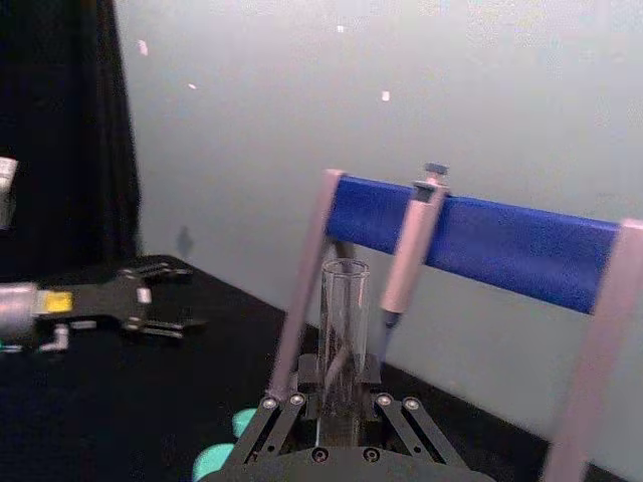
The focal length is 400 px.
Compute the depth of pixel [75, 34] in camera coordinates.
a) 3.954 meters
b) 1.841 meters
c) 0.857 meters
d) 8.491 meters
c
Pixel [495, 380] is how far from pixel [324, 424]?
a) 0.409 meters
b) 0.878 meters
a
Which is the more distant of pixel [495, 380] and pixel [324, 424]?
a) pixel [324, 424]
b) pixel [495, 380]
b
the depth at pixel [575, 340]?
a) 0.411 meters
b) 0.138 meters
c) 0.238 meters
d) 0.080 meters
a
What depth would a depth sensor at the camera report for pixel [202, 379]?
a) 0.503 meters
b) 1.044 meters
a
